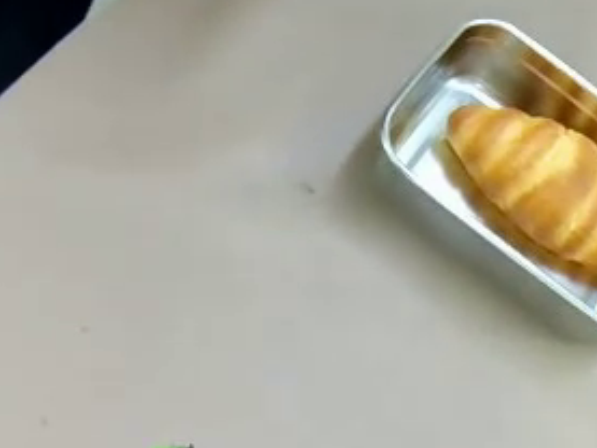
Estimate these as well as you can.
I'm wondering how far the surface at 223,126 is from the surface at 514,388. 8.7 inches
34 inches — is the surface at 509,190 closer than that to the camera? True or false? true
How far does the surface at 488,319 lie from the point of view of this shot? 16.9 inches
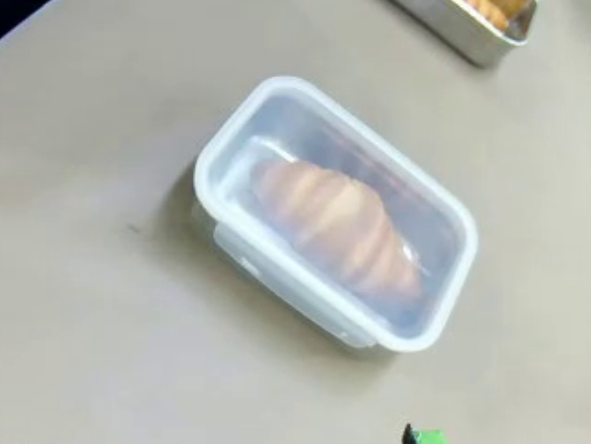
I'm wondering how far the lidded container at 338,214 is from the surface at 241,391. 5.3 inches
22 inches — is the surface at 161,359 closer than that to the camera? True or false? true
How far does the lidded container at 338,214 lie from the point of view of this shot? 17.6 inches
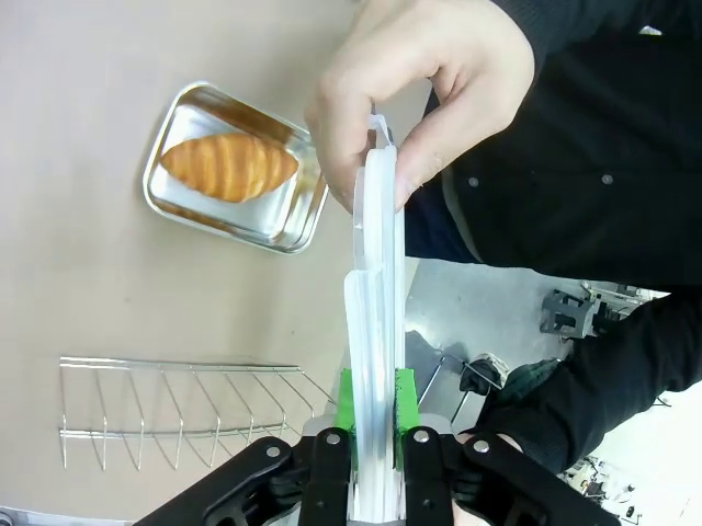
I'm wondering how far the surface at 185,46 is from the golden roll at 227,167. 5.6 inches
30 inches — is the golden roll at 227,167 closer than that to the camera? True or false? true
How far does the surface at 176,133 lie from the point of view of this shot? 13.9 inches
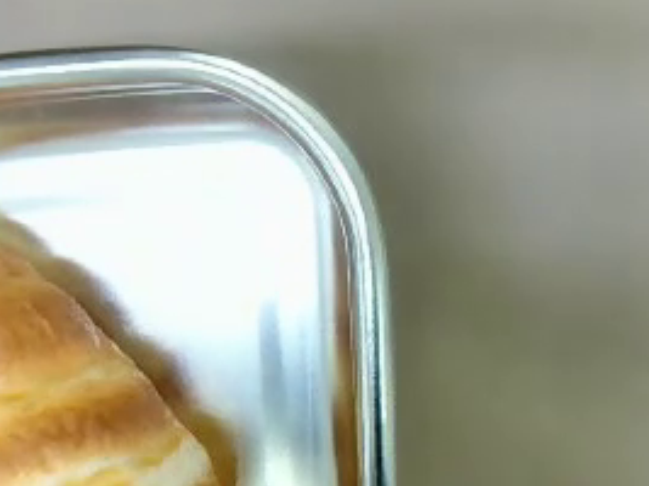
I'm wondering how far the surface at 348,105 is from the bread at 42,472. 4.0 inches
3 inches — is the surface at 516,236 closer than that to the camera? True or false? false
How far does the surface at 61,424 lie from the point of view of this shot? 5.7 inches
